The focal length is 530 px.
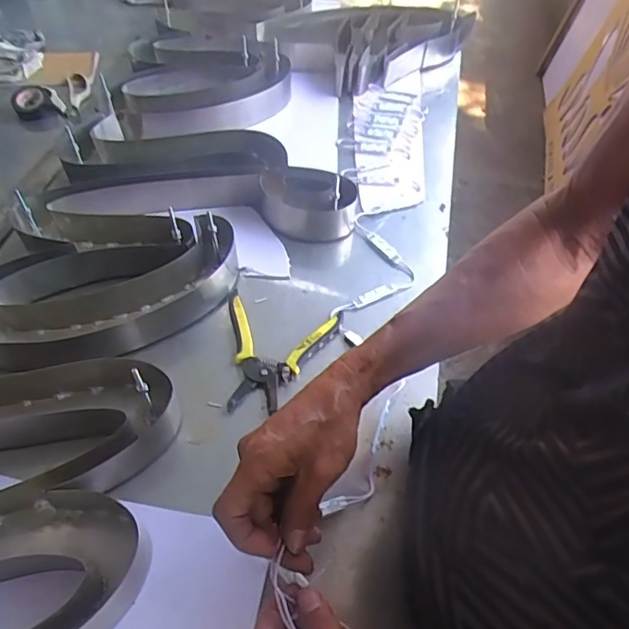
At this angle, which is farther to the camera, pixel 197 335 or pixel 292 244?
pixel 292 244

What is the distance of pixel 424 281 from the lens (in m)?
0.668

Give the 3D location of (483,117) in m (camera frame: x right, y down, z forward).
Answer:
(0.732, -0.850, 2.276)

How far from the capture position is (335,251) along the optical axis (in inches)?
27.72

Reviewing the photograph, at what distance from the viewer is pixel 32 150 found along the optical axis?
2.809 ft

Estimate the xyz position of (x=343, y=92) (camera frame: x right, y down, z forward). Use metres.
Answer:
(0.050, -0.392, 0.930)

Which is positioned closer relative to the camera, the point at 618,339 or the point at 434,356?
the point at 618,339

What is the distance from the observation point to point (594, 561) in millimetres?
231

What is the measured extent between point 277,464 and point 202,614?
20.0 cm

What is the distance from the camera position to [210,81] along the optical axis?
2.809 ft

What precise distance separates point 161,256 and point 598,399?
50.7 centimetres

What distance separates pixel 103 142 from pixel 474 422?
649 millimetres

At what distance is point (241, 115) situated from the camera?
847mm

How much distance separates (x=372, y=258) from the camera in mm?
693

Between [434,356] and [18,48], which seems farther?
[18,48]

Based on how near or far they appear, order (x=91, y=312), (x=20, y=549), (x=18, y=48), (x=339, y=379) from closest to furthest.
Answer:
(x=339, y=379)
(x=20, y=549)
(x=91, y=312)
(x=18, y=48)

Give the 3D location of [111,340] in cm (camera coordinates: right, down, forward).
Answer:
(-22.1, 2.8, 57.3)

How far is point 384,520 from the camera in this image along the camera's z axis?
0.495m

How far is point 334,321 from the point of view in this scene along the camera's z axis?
618 millimetres

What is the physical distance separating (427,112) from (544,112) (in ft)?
5.564

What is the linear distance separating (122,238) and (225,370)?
23.8cm

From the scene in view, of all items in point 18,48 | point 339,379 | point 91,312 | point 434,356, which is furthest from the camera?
point 18,48

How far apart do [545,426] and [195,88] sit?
764mm
